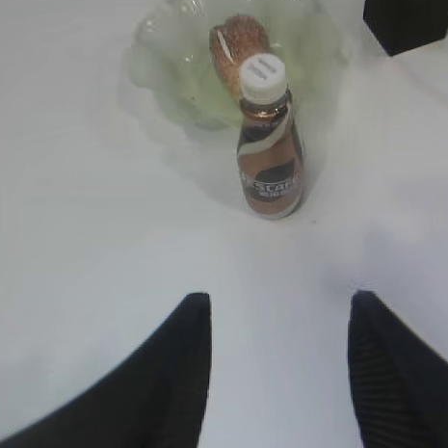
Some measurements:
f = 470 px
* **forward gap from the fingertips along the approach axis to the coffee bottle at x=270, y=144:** 24 cm
